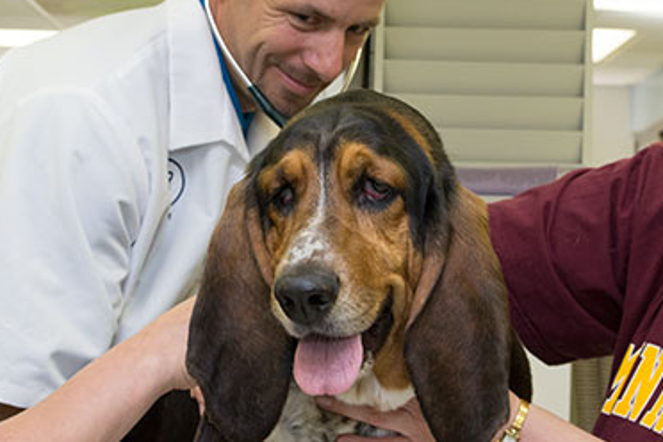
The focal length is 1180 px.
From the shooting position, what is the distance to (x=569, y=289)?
2090mm

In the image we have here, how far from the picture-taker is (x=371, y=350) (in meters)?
1.51

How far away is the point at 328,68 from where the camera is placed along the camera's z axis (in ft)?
7.91

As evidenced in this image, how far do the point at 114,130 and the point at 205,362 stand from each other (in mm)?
841

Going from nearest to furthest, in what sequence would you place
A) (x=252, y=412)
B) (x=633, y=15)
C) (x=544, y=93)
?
(x=252, y=412) → (x=544, y=93) → (x=633, y=15)

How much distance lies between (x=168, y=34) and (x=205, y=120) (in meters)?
0.20

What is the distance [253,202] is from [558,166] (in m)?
1.75

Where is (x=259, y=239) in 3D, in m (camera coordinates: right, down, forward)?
(-0.10, 0.03, 1.57)

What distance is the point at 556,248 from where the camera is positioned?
209 cm

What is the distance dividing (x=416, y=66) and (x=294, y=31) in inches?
34.9

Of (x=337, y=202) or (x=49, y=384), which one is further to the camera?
(x=49, y=384)

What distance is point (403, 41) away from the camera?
3211mm

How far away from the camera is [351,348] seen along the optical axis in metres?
1.45

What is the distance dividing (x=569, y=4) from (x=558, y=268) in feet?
4.46

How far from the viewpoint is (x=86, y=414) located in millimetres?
1375

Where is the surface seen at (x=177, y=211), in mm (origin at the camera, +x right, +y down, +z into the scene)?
(-311, -20, 2373)

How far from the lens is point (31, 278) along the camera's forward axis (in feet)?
6.78

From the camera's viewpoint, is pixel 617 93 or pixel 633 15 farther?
pixel 617 93

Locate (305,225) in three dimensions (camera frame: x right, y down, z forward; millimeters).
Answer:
(-33, 6, 1485)

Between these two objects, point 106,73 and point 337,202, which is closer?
point 337,202

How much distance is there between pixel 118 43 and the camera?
2.42 m

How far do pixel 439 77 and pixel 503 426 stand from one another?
1.87 metres

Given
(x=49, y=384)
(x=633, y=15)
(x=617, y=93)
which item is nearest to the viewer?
(x=49, y=384)
